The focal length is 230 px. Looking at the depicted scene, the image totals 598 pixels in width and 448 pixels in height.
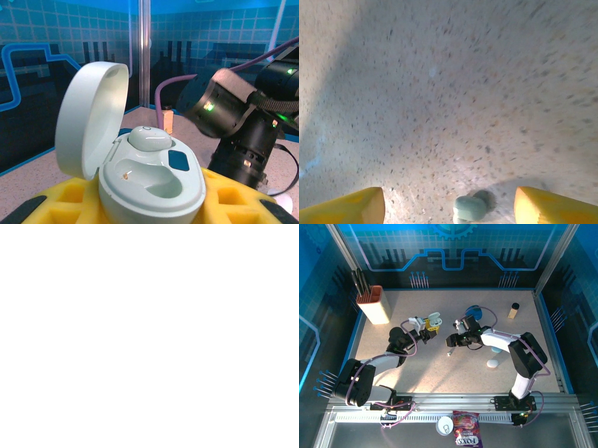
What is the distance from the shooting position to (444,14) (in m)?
0.174

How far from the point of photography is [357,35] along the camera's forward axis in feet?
0.787

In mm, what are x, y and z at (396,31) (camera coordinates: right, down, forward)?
(-46, -71, 204)

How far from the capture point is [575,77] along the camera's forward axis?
123 millimetres

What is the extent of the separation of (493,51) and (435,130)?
7.1cm

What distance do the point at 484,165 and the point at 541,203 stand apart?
0.078 m

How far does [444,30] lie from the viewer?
0.173m

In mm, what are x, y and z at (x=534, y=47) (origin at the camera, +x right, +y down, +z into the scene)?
(50, -38, 135)

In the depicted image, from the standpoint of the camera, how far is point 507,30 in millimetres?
145

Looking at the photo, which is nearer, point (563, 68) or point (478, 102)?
point (563, 68)

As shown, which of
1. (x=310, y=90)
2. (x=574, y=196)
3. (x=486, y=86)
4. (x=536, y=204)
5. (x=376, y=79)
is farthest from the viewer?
(x=310, y=90)

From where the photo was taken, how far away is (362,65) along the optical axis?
233 mm

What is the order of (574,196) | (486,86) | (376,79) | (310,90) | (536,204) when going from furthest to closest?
1. (310,90)
2. (376,79)
3. (486,86)
4. (574,196)
5. (536,204)

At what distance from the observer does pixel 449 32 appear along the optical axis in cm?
17.1

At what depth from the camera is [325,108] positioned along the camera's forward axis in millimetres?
275

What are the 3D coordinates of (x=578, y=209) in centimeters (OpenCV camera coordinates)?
(4.0, 3.0, 7.1)

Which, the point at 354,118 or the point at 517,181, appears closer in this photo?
the point at 517,181

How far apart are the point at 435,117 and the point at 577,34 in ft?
0.349

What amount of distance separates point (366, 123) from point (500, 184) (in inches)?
5.71

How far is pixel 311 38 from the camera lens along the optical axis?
0.300m

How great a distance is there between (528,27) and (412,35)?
0.097 metres
